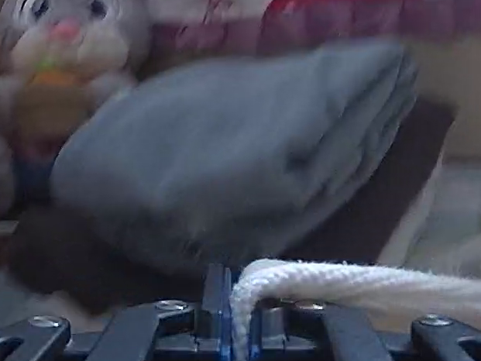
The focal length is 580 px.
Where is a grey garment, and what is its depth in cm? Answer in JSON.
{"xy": [224, 159], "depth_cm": 32.3}
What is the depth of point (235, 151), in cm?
32.2
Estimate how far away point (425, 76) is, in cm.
63.0
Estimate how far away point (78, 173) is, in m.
0.384
